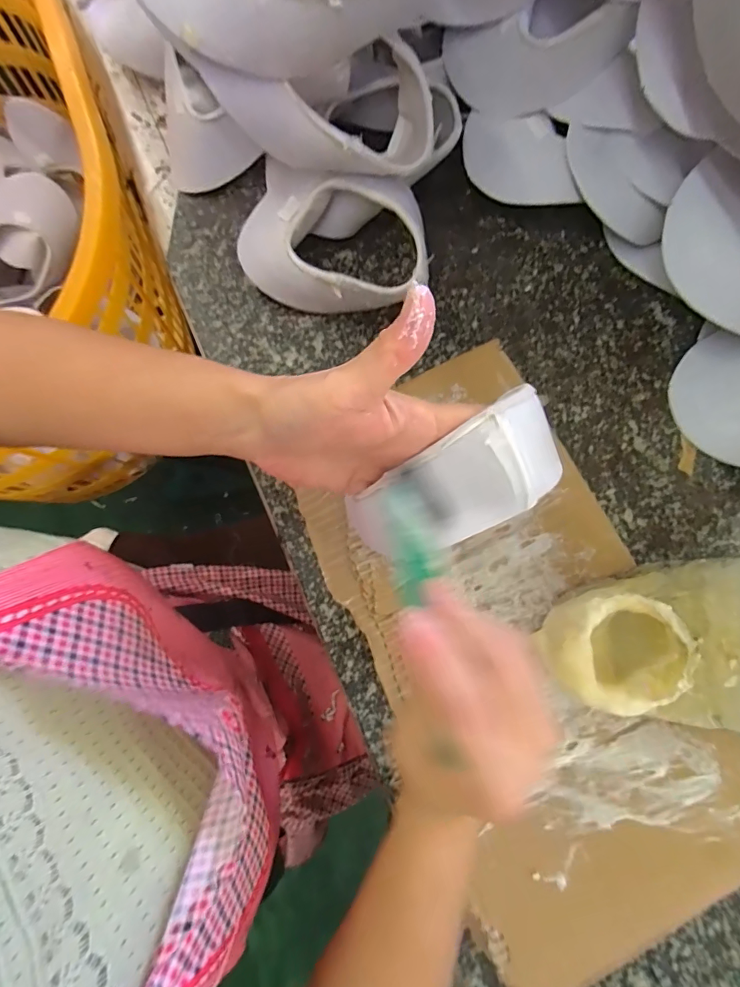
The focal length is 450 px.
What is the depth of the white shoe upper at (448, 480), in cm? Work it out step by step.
Opposite edges: (369, 548), (551, 429)
Real size ≈ 11.9 cm
Size in pixels = √((551 - 369)² + (548 - 429)²) = 217 px
Depth = focal length × real size / size in pixels = 450 × 11.9 / 217 = 24.7 cm
